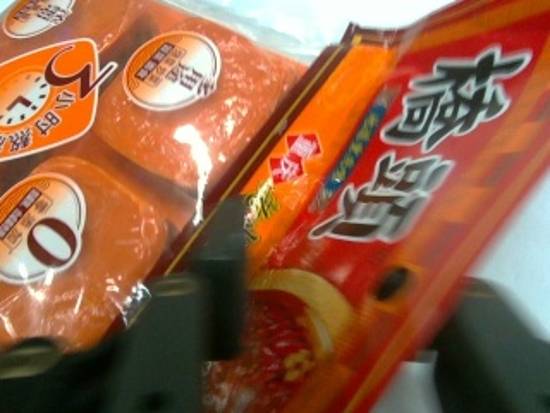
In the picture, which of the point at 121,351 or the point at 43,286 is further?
the point at 43,286

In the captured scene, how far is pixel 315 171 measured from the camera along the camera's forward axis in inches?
4.49

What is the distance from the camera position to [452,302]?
0.06 metres

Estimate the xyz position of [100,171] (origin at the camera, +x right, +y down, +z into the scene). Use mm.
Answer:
(-56, -11, 119)

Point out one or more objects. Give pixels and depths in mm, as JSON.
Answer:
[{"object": "orange bag", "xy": [74, 172], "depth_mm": 119}]

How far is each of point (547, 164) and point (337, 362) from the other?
6.5cm

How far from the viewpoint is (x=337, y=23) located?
0.16 meters

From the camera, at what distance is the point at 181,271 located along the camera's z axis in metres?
0.09

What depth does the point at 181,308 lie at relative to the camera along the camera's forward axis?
0.209 ft

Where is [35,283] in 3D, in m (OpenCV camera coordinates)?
(-0.070, 0.022, 0.107)

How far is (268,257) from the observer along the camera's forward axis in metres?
0.10

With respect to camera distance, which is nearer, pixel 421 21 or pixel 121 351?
pixel 121 351

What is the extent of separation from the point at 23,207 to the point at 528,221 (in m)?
0.16

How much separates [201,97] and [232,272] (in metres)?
0.07

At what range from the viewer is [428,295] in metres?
0.07

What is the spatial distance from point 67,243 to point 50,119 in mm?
48

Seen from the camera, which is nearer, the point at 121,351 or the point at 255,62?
the point at 121,351

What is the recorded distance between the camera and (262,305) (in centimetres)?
8.7
